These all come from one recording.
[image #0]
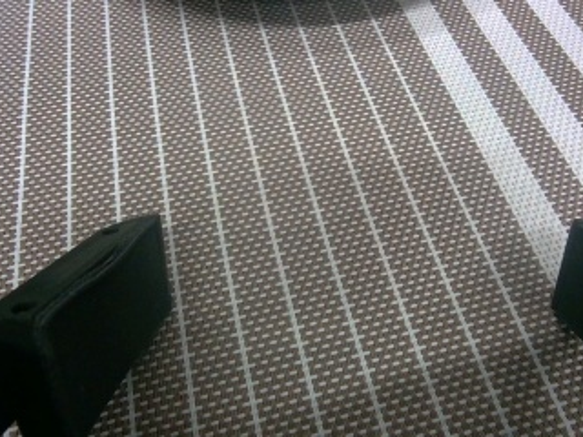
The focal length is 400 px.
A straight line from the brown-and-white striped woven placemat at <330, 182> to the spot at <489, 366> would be 6 cm long.
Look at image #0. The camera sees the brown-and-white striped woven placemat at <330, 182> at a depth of 11 cm.
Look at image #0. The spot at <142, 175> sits 11 cm from the camera.
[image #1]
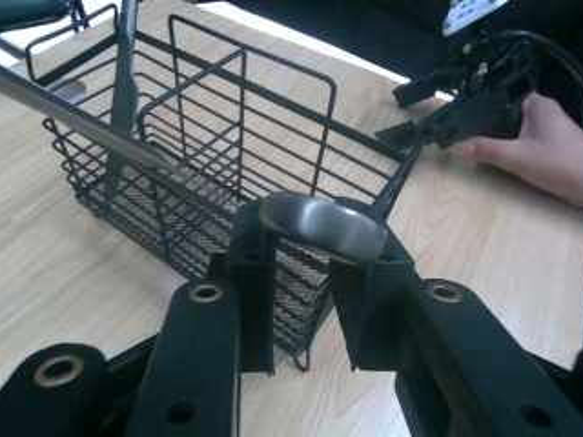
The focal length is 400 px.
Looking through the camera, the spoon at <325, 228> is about 7 cm away.
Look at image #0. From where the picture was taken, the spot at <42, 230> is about 11 cm away.
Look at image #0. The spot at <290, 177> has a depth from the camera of 11 cm.
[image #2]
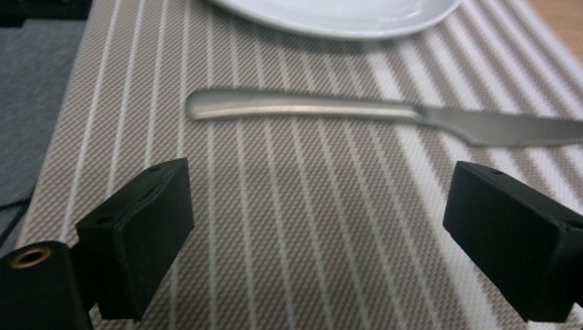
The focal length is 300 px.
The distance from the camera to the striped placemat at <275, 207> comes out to 12 cm.
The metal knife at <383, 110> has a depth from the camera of 15 cm.
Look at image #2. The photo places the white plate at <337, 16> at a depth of 18 cm.
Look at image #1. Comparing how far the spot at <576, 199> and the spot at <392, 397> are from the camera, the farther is the spot at <576, 199>.
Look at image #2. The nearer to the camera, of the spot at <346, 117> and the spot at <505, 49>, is the spot at <346, 117>.
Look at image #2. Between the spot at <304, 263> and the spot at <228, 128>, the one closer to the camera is the spot at <304, 263>.
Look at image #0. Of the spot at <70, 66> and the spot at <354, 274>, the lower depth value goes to the spot at <354, 274>.
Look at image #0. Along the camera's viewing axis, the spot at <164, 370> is 9 cm out.
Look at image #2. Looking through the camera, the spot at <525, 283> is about 7 cm away.
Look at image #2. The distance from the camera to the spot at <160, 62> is 15 cm.
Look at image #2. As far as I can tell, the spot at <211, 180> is 12 cm from the camera.
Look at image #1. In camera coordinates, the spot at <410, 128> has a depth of 36 cm.
